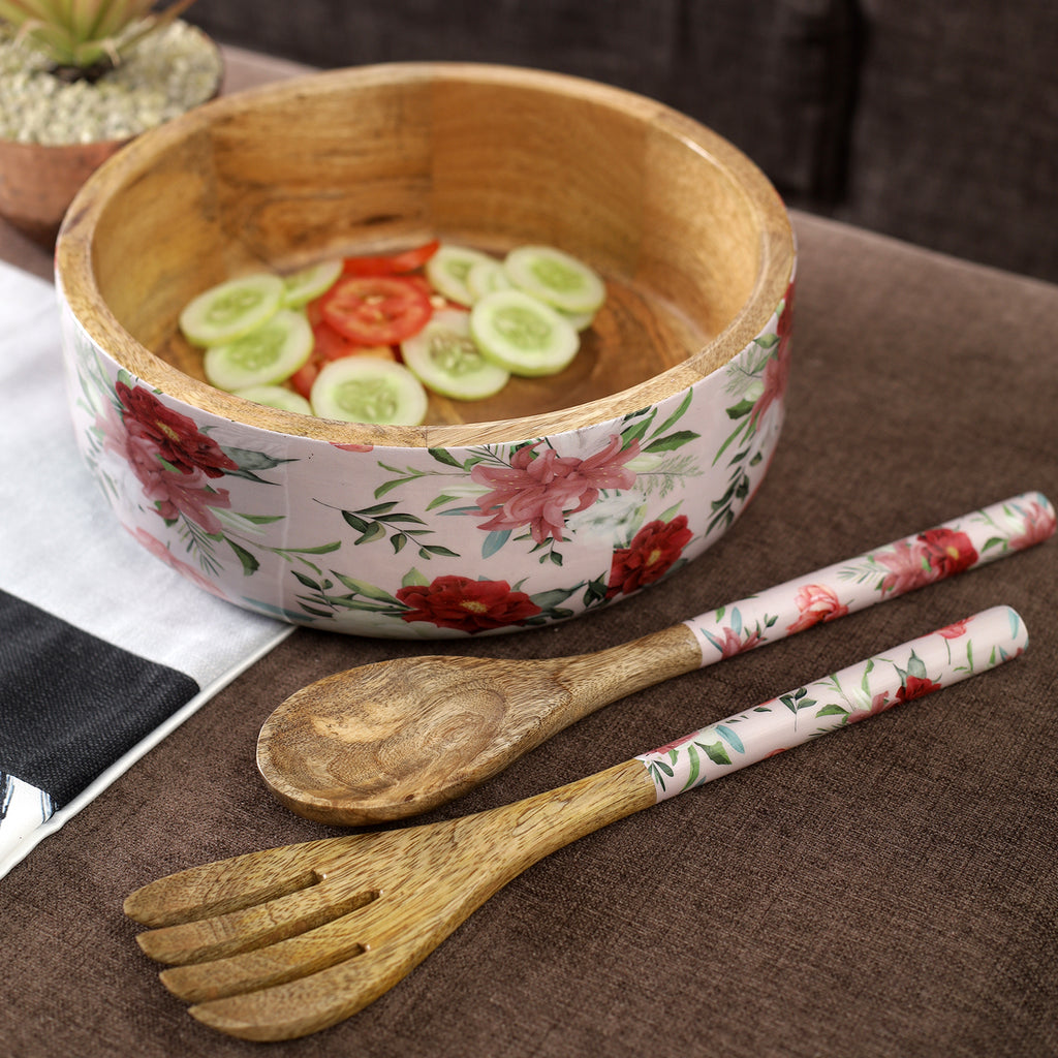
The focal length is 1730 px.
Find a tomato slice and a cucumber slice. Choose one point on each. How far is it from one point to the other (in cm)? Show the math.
Tomato slice: pixel (376, 308), depth ≈ 66.1 cm
Cucumber slice: pixel (368, 393), depth ≈ 61.1 cm
Offset across the image ≈ 3.6 cm
Depth offset = 66.1 − 61.1 = 5.0 cm
Straight-line distance = √(offset across the image² + depth offset²) = √(3.6² + 5.0²) = 6.2 cm
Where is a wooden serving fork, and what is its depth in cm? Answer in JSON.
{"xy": [442, 873], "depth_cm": 49.1}
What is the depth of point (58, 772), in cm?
52.2
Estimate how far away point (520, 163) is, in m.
0.698
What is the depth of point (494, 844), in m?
0.499
